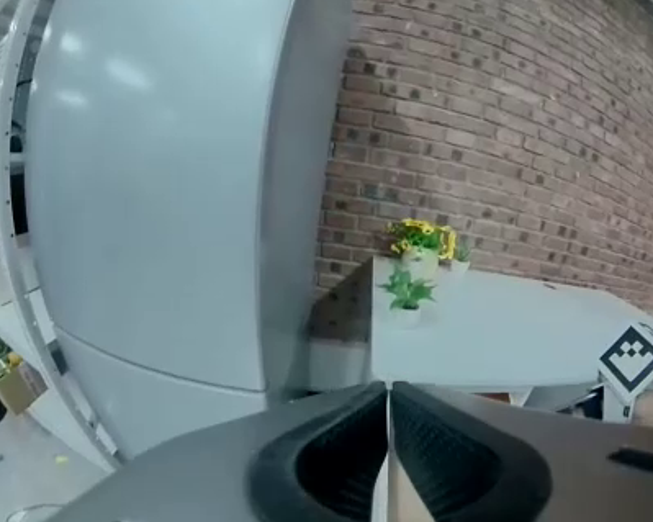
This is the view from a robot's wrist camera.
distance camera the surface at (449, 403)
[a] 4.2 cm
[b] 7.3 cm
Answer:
b
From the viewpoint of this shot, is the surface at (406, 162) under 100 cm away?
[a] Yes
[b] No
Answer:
a
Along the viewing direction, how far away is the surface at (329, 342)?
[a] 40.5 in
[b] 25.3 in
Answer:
a
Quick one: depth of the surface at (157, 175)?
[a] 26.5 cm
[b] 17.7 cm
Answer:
a
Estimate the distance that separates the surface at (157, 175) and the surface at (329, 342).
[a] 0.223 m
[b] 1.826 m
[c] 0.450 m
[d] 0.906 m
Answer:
d
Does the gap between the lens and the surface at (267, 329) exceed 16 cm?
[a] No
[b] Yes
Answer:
b
